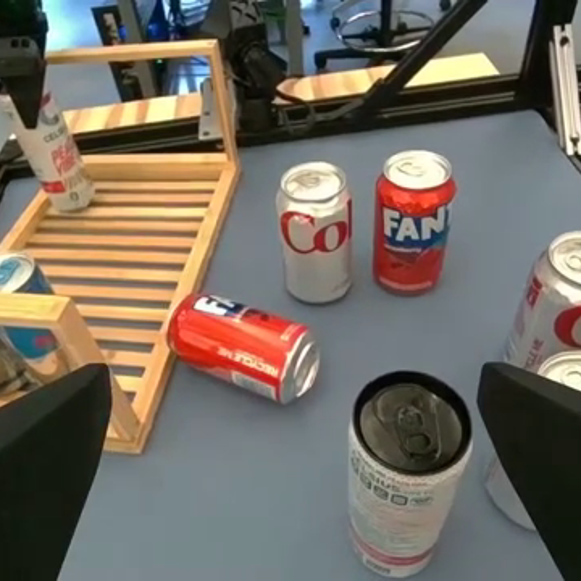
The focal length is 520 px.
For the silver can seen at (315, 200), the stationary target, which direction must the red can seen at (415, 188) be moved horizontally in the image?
left
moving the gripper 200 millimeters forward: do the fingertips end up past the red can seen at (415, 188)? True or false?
false
